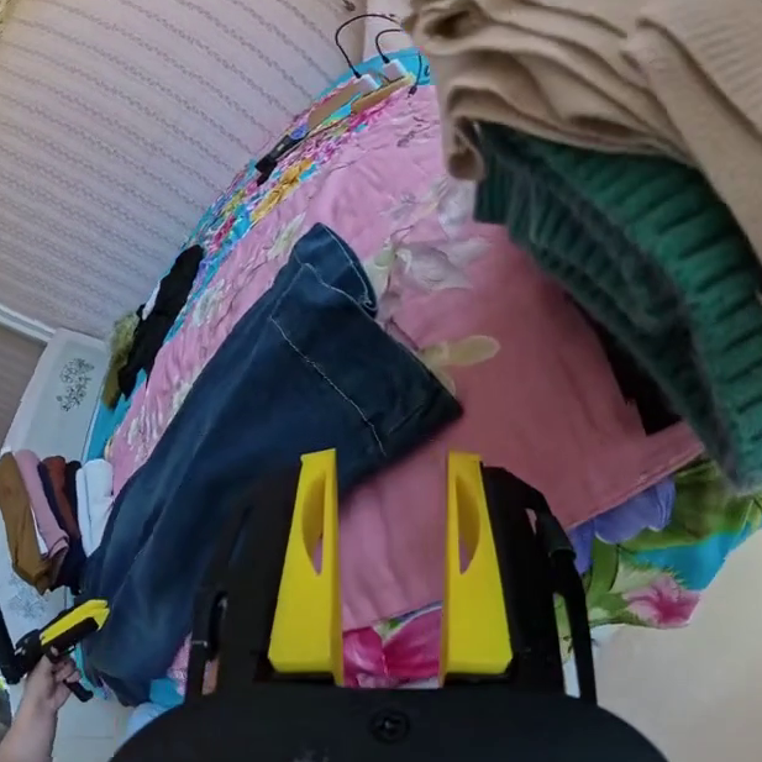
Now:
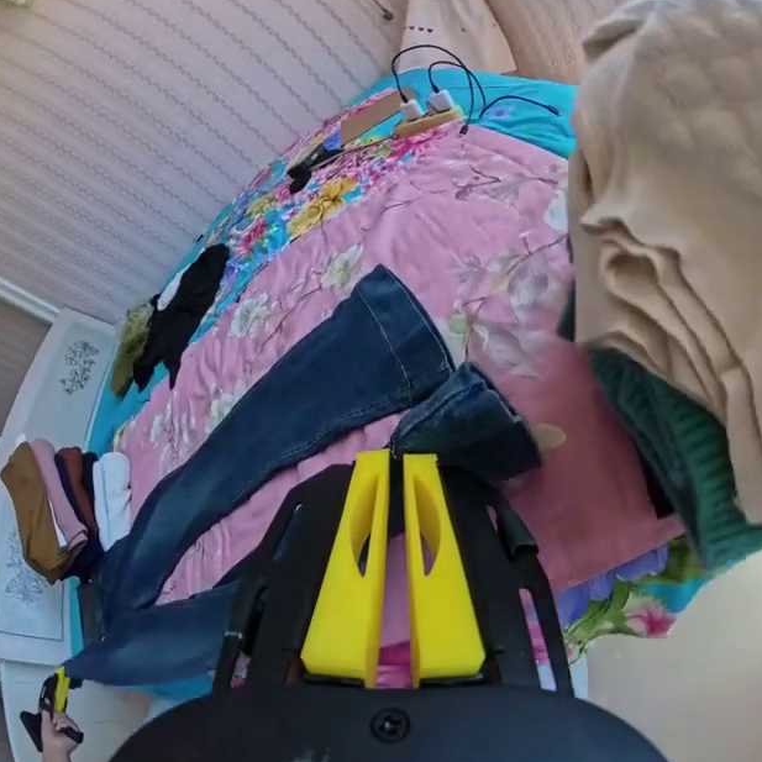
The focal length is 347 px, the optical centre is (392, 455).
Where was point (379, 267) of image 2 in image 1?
[317, 225]
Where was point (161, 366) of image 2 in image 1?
[141, 371]
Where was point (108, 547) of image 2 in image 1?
[89, 553]
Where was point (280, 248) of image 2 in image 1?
[242, 236]
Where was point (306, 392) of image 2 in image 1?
[243, 362]
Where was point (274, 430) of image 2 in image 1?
[214, 407]
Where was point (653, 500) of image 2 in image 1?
[638, 409]
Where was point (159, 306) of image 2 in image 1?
[144, 315]
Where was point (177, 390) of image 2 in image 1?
[149, 390]
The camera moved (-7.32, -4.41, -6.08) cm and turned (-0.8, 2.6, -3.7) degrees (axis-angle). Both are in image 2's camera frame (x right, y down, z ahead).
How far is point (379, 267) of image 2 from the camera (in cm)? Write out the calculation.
In image 1: (317, 225)
Lens distortion: too large to triangulate
Depth ~ 41.7 cm
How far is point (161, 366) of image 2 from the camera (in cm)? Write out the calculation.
In image 1: (141, 371)
Lens distortion: too large to triangulate
Depth ~ 86.6 cm
